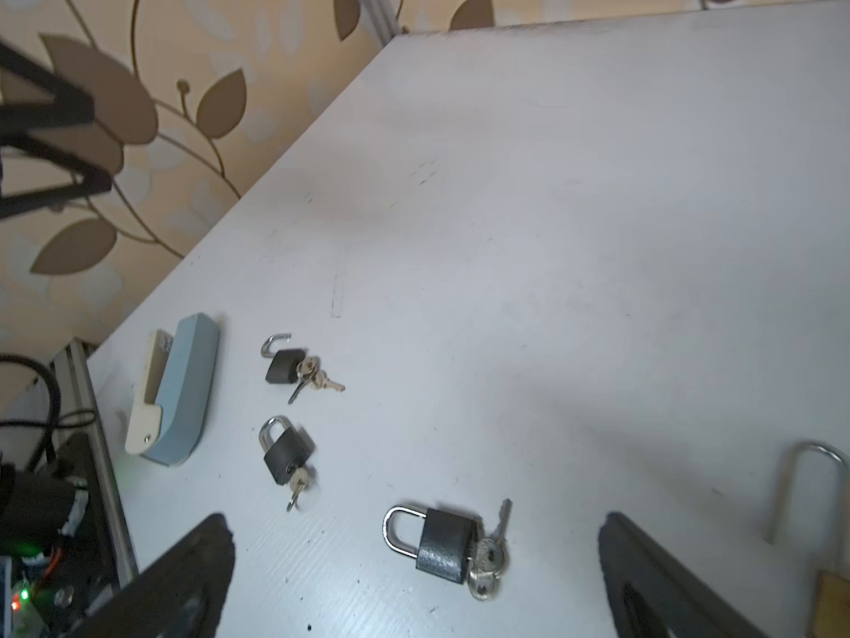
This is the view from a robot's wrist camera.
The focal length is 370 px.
[request] If the next step is backing off from the lock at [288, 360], which way, right or left in the camera image, should the gripper head?
[reply] right
[request] Does the dark-bodied silver-shackled padlock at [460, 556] fall short of being as close to the camera as the lock?
[reply] no
[request] In a mirrored copy of this image, which would be further right, the dark-bodied silver-shackled padlock or the lock?
[reply] the lock
